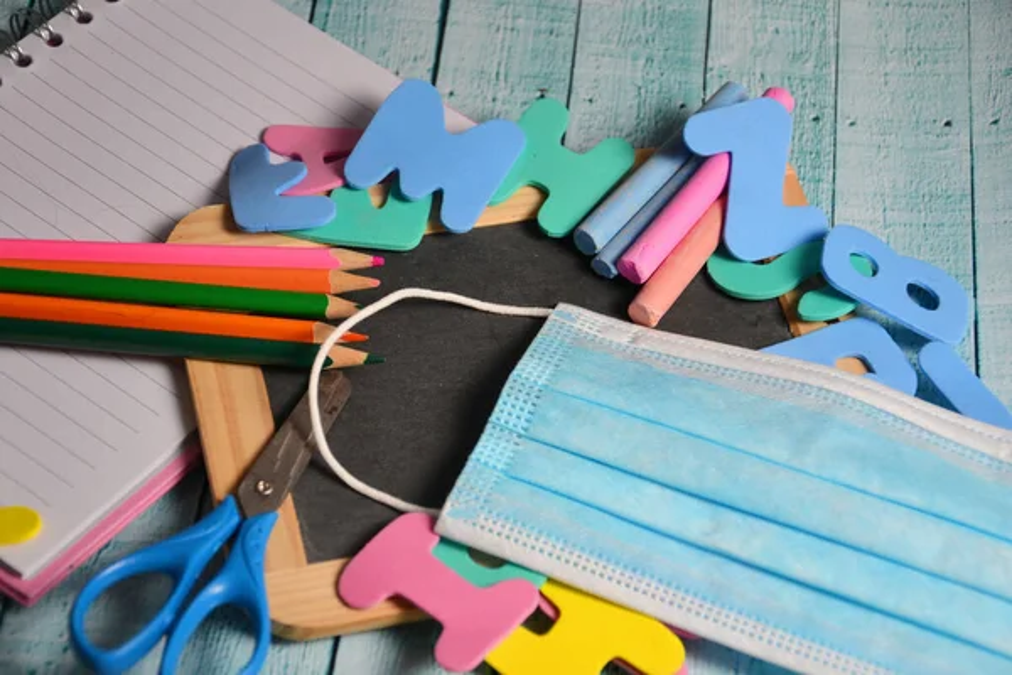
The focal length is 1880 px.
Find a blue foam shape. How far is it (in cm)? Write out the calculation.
Position in the image: (436, 154)
Opposite edges: (363, 134), (506, 174)
Span in the image = √((506 − 363)² + (174 − 134)²) = 148 px
Actual span ≈ 5.6 cm
Distance = focal length × actual span ÷ span in the image = 1880 × 5.6 ÷ 148 = 71.1 cm
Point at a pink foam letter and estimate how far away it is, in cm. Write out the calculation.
Position in the image: (314, 154)
Opposite edges: (263, 135), (343, 164)
Span in the image = √((343 − 263)² + (164 − 135)²) = 85 px
Actual span ≈ 3.3 cm
Distance = focal length × actual span ÷ span in the image = 1880 × 3.3 ÷ 85 = 73.0 cm
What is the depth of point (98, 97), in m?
0.755
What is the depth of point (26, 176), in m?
0.731
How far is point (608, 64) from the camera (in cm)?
81.1
